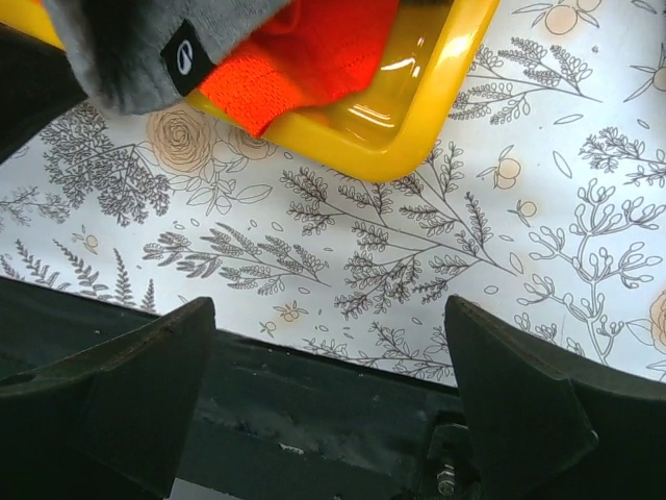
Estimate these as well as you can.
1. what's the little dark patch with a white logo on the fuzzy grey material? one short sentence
it's a label attached to the grey fabric.
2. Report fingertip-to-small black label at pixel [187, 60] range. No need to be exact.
Roughly 0.09 meters
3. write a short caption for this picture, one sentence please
a gripper hovers over a botanical-print surface beside a tray of knitted and fuzzy fabric.
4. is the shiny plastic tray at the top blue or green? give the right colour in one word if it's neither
yellow
